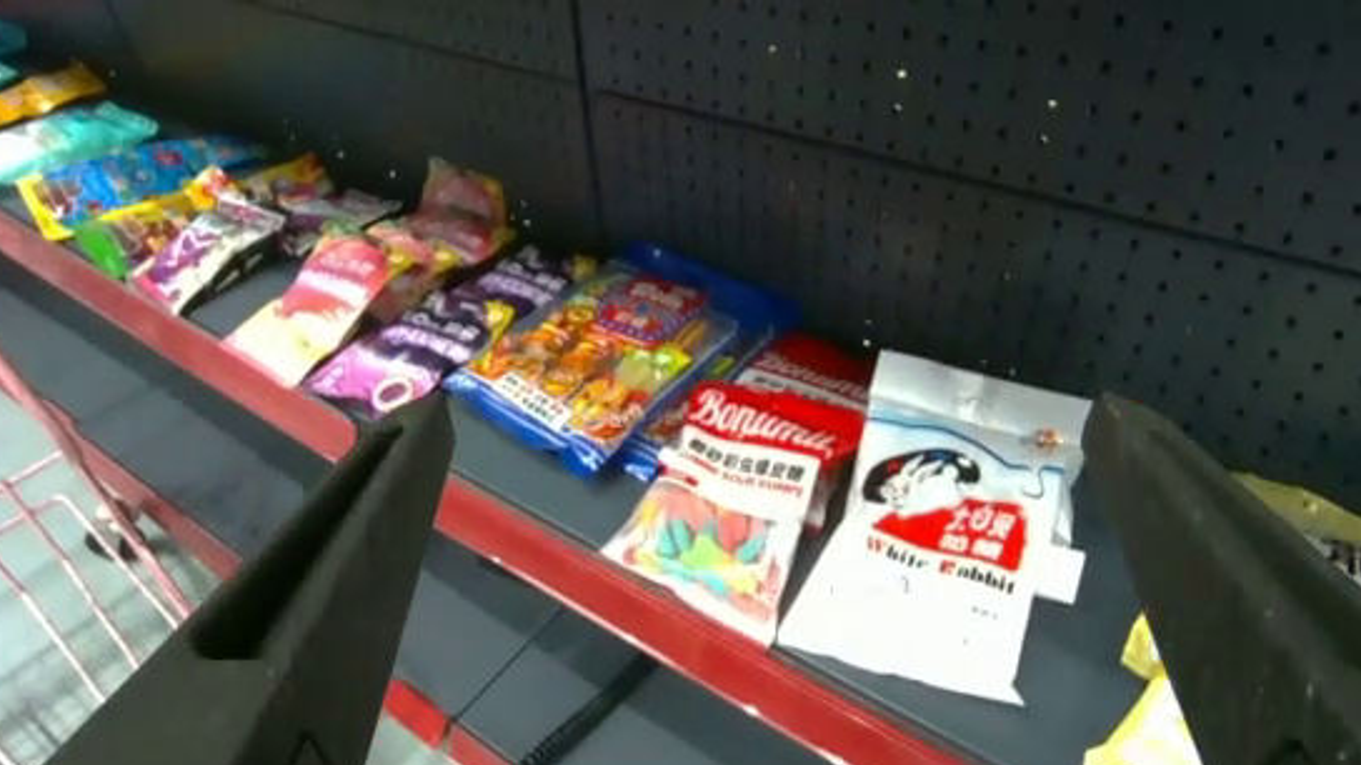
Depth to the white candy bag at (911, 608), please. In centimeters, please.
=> About 48.9 centimeters.
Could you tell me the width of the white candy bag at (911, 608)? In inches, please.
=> Best guess: 4.8 inches.
